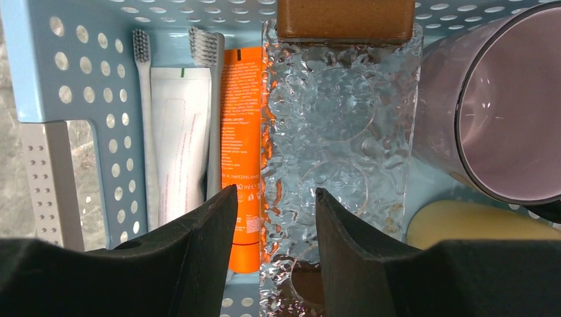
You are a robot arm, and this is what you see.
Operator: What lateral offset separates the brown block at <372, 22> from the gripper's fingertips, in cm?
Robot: right by 4.2 cm
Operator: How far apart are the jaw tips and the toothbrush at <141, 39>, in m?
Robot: 0.131 m
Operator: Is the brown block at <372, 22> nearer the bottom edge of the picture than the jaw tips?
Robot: no
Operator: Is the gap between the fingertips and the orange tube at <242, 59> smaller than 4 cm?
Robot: no
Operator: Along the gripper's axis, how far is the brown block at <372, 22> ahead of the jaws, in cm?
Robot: 3.9 cm
